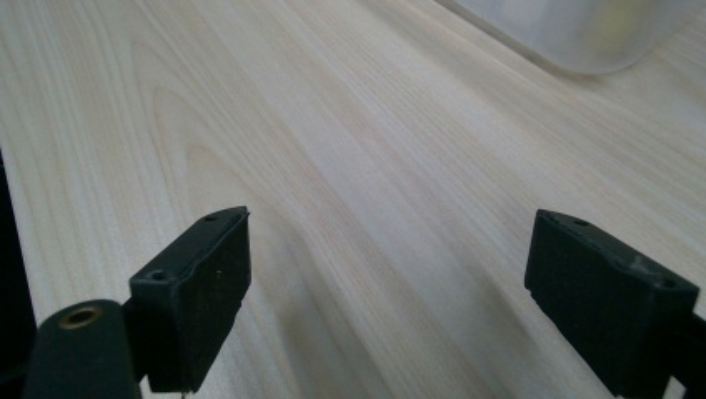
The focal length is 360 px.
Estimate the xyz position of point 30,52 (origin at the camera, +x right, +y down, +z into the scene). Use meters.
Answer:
(-0.167, -0.076, 0.187)

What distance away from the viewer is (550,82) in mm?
154

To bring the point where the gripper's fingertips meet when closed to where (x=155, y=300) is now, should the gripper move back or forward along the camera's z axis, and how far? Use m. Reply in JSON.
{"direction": "back", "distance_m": 0.052}

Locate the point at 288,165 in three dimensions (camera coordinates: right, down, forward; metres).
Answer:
(-0.025, -0.013, 0.141)

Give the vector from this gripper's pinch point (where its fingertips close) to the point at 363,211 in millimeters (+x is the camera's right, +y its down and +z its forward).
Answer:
(-5, -2, 17)

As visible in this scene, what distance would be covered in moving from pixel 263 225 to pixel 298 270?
0.02m

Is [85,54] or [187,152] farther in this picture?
[85,54]

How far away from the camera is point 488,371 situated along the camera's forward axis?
0.10m

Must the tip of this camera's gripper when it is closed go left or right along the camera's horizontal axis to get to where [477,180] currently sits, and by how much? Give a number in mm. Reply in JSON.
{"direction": "right", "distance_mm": 37}

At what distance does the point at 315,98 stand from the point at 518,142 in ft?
0.28

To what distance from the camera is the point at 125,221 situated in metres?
0.13

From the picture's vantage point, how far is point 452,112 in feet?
0.49

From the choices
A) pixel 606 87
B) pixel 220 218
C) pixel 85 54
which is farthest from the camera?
pixel 85 54

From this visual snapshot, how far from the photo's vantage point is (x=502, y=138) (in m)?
0.14

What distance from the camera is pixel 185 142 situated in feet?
0.49

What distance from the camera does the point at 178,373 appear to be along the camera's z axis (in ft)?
0.21

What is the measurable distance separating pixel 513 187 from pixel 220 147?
4.51 inches

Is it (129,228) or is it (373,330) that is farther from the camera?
(129,228)

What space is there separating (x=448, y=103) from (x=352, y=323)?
9.7 centimetres

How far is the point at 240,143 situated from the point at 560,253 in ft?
0.39

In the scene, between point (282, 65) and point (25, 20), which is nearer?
point (282, 65)

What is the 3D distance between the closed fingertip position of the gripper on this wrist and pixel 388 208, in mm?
18

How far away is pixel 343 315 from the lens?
112mm

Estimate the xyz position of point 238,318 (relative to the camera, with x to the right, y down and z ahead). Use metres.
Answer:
(-0.036, 0.038, 0.114)

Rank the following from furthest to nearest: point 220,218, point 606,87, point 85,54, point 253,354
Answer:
point 85,54 → point 606,87 → point 253,354 → point 220,218

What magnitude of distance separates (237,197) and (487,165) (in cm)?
9.4

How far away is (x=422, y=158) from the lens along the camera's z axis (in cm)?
13.9
